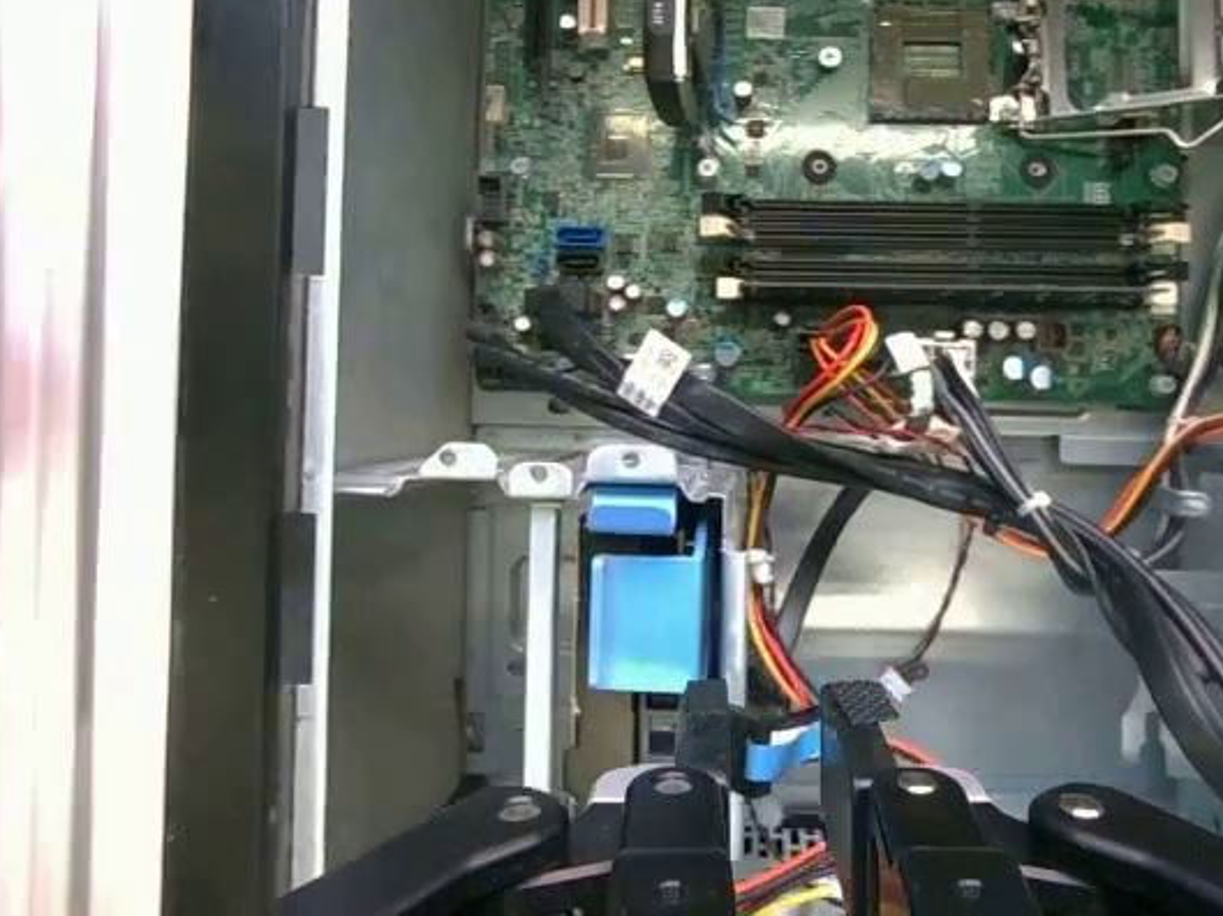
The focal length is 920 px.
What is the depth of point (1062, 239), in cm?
30.9
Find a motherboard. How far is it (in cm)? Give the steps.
Pixel: (821, 61)
Edge pixels: (485, 92), (1171, 109)
Span in the image = sqrt((1171 - 485)**2 + (109 - 92)**2) = 686 px
Actual span ~ 23.2 cm
Distance = focal length * actual span / span in the image = 920 * 23.2 / 686 = 31.1 cm
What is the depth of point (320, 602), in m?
0.171
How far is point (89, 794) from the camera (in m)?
0.344
